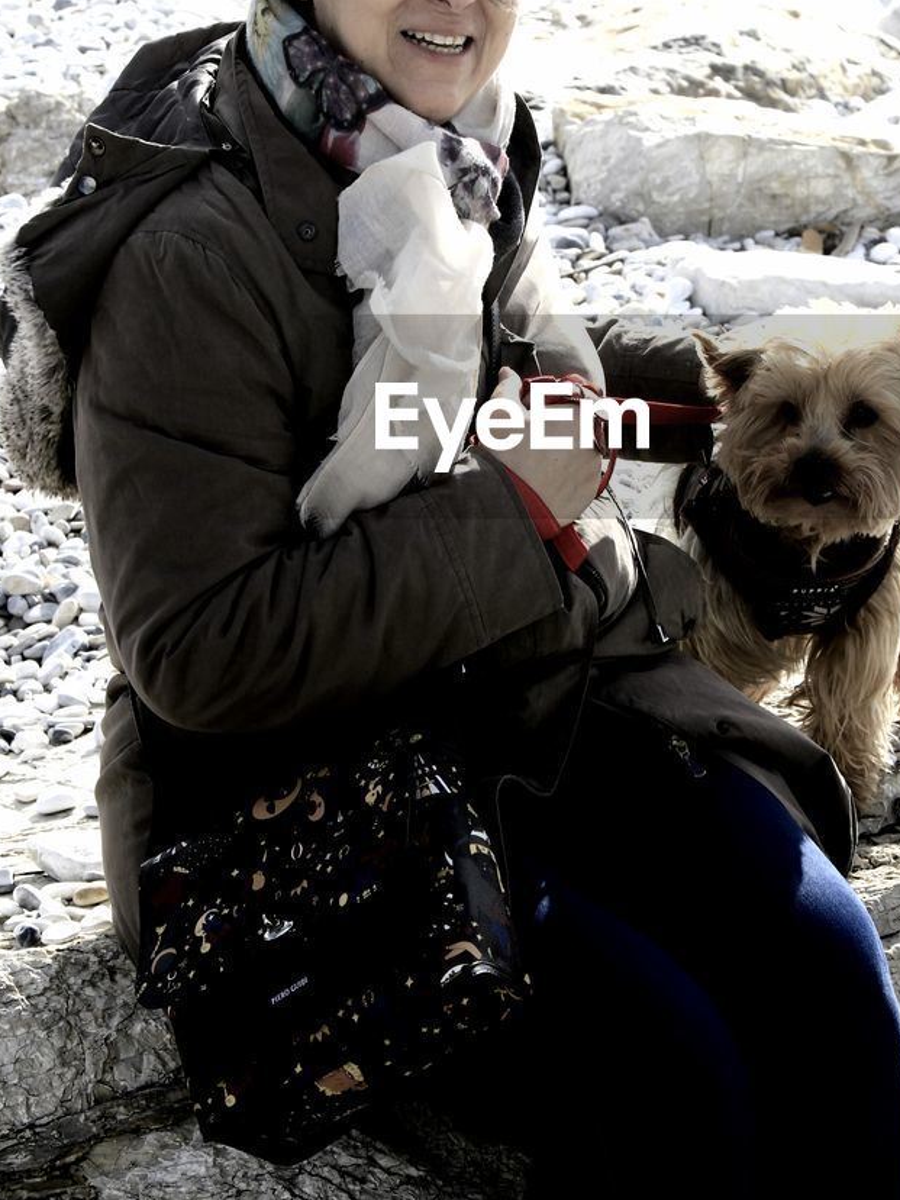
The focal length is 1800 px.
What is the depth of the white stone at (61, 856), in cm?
307.1
